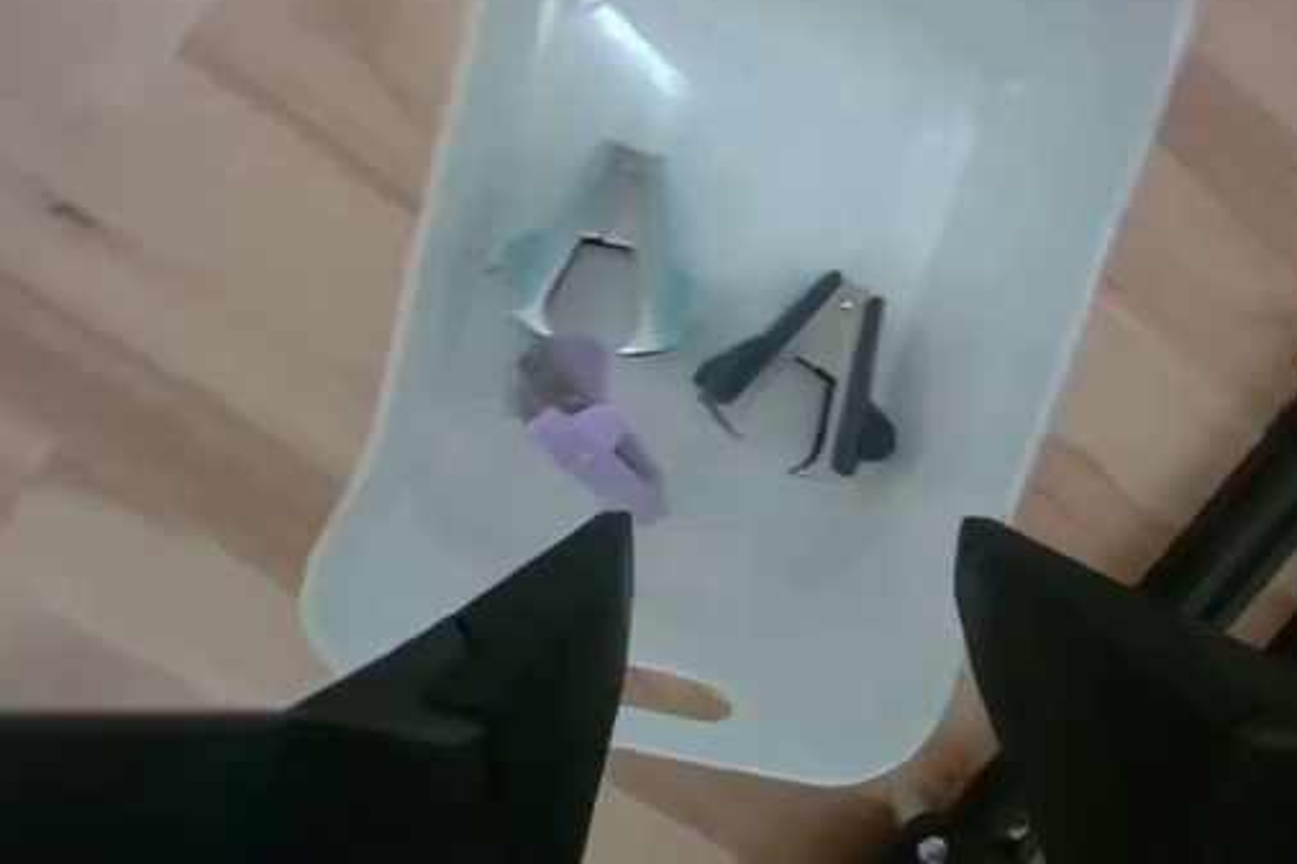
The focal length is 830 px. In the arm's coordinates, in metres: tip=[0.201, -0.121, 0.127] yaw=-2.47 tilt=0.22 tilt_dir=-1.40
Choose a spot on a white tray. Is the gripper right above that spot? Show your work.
White tray: pixel (890, 96)
Going straight down, the gripper lands at: (715, 409)
Error right in the picture: about 0.048 m
Error up in the picture: about 0.081 m
Picture right, in the arm's axes = (cos(yaw), sin(yaw)) = (cos(-2.47), sin(-2.47)) = (-0.783, -0.622)
Picture up, in the arm's axes = (-sin(yaw), cos(yaw)) = (0.622, -0.783)
Move = error right * picture right + error up * picture up = 0.048 * (-0.783, -0.622) + 0.081 * (0.622, -0.783) = (0.013, -0.093) m
Target = tip + move = (0.201, -0.121) + (0.013, -0.093) = (0.214, -0.214) m
Distance to move = sqrt(0.013^2 + (-0.093)^2) = 0.094 m
Lined up (within 0.02 m)? 0.094 >= 0.02, so no
